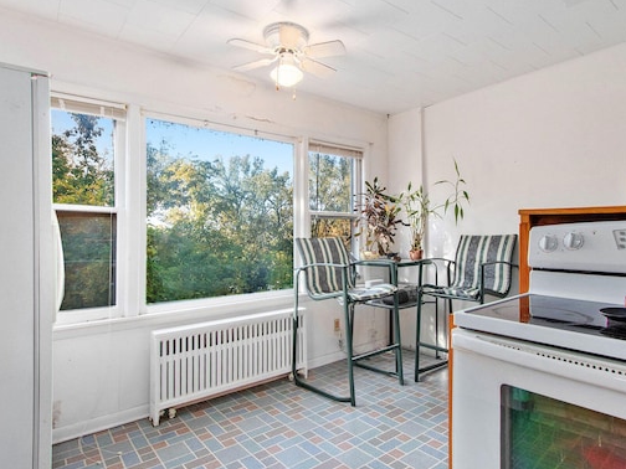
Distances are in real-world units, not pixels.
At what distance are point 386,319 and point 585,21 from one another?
9.27 ft

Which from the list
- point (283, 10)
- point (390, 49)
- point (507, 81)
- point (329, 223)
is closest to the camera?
point (283, 10)

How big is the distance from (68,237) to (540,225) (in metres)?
2.53

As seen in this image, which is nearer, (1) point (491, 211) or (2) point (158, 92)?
(2) point (158, 92)

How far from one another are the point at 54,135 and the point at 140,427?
1.82 m

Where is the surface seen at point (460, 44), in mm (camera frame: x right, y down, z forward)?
(948, -1220, 2386)

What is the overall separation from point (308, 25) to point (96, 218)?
173 cm

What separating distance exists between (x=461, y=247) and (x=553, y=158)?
3.13 ft

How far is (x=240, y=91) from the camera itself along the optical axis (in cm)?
294

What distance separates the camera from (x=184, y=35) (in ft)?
7.70

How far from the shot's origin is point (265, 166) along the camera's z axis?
3.20m

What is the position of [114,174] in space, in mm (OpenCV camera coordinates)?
(-1261, -385, 2521)

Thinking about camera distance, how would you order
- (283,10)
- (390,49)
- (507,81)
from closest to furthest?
1. (283,10)
2. (390,49)
3. (507,81)

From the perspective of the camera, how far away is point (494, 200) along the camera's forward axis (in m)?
3.04

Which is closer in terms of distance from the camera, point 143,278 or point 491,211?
point 143,278

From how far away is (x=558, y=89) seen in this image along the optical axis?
2.65 metres

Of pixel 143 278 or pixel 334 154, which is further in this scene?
pixel 334 154

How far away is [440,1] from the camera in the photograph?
1.95 m

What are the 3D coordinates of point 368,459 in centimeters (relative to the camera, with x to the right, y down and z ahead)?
(29, 115, 192)

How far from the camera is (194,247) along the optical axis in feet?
9.27

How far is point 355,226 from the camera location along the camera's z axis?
12.3ft

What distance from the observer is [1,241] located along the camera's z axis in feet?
4.51

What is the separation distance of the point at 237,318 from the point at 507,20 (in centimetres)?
253
